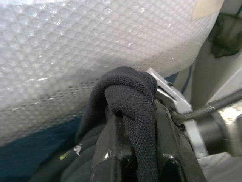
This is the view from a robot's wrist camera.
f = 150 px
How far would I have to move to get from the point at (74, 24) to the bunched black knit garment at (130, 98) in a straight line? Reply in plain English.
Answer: Measured in 3D, the distance from the point at (74, 24) to the bunched black knit garment at (130, 98) is 12.1 cm.
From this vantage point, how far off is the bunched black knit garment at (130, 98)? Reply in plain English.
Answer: Looking through the camera, the bunched black knit garment at (130, 98) is about 7.0 cm away.
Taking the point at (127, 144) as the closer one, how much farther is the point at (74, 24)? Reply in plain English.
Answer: The difference in camera distance, the point at (74, 24) minus the point at (127, 144), is 9.3 cm.
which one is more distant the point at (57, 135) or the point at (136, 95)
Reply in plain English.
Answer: Looking at the point at (57, 135) and the point at (136, 95), the one further back is the point at (57, 135).
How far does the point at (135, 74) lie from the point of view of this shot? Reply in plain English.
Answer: From the lens, the point at (135, 74) is about 8.5 cm away.
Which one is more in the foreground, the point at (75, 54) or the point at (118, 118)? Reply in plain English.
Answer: In this photo, of the point at (75, 54) and the point at (118, 118), the one closer to the camera is the point at (118, 118).
